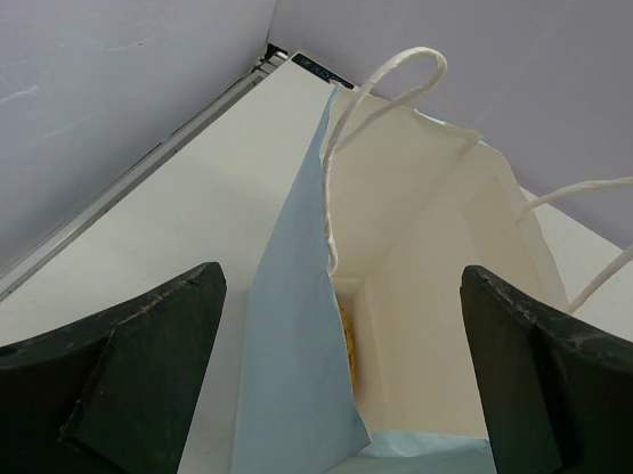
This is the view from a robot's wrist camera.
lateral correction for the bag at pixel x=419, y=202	right
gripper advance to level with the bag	6.5 in
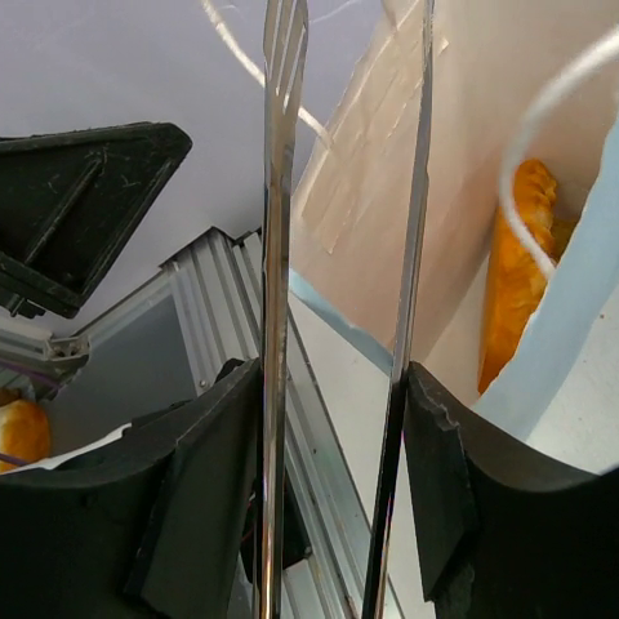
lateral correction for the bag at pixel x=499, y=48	right
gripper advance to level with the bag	9.3 in
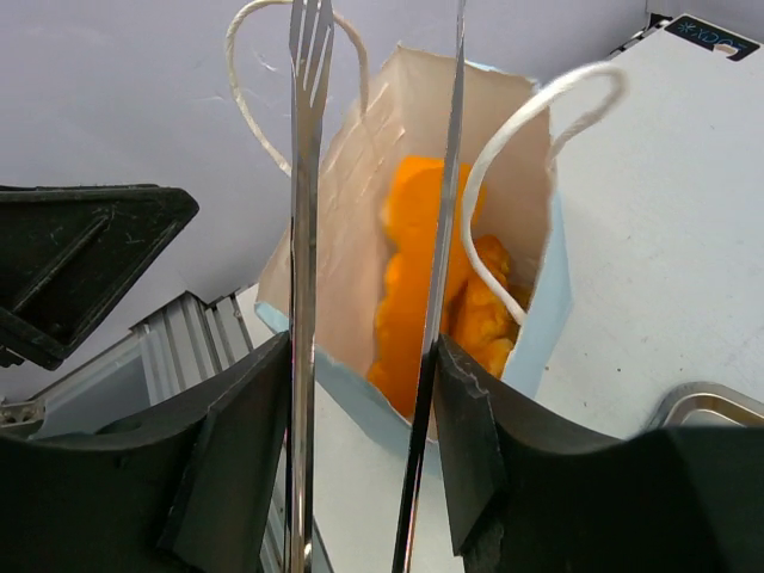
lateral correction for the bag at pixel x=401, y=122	right
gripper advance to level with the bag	8.6 in
